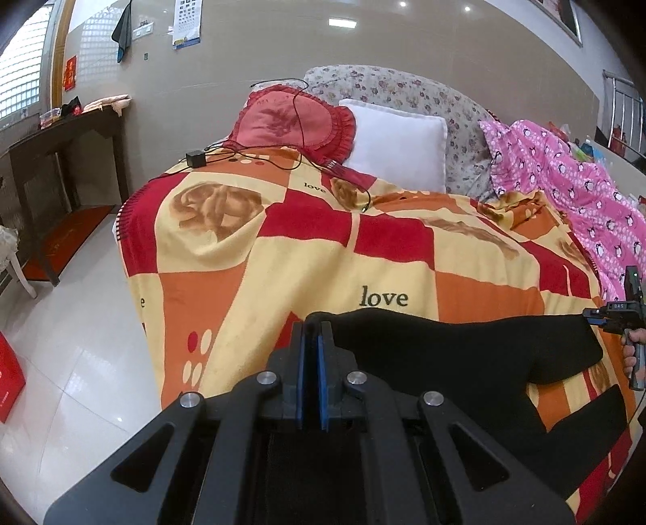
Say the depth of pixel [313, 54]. 913 millimeters.
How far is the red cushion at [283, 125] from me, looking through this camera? 741 millimeters.
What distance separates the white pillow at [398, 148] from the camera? 727 millimeters.
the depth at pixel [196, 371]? 317 millimeters.
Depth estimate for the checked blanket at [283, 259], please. 286 millimeters.
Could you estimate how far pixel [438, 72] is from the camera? 865 millimeters.
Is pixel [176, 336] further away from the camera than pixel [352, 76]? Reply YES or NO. NO.
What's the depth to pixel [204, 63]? 934 millimeters.
